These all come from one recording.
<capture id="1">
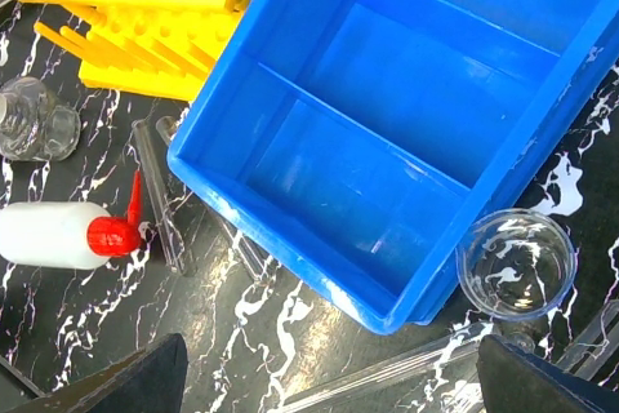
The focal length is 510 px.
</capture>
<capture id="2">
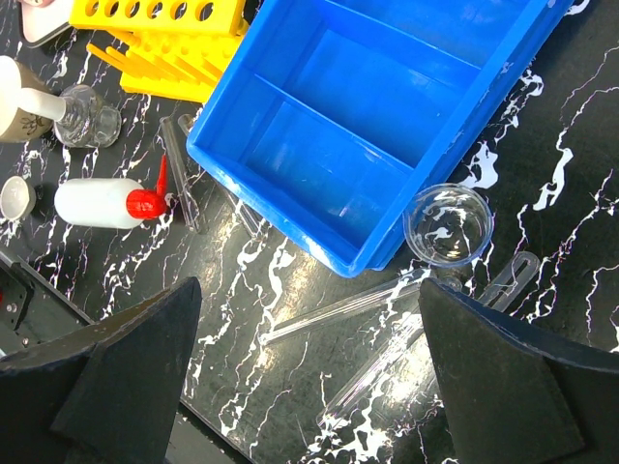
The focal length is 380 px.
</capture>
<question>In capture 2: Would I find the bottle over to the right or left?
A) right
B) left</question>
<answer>B</answer>
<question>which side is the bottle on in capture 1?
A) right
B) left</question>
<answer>B</answer>
